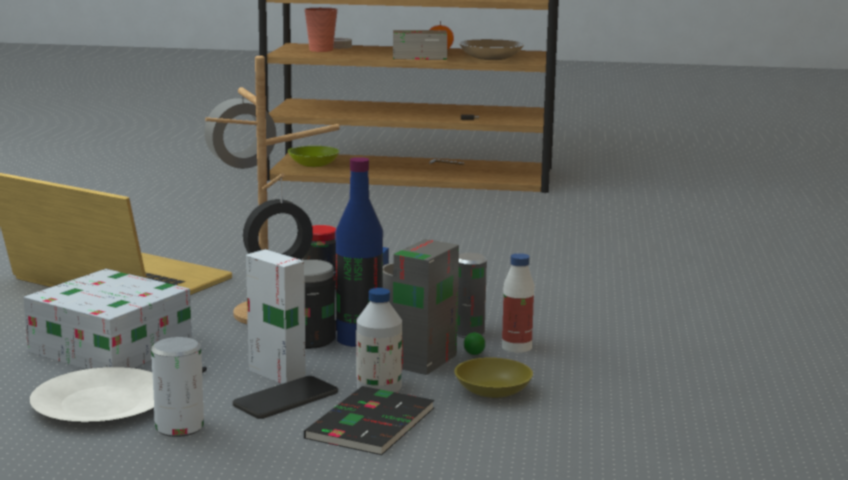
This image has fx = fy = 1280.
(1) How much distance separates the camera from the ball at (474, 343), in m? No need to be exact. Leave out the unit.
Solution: 2.0
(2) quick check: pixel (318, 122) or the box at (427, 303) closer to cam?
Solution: box at (427, 303)
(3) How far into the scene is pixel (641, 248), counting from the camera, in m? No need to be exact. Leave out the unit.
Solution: 2.6
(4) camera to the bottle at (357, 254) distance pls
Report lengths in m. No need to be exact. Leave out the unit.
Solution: 2.0
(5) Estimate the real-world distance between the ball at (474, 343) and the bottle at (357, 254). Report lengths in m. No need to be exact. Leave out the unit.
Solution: 0.2
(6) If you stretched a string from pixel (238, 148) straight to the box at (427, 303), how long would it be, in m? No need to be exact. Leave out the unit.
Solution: 1.7
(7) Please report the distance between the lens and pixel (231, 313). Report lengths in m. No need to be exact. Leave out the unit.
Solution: 2.2
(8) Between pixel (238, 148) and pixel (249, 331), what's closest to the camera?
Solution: pixel (249, 331)
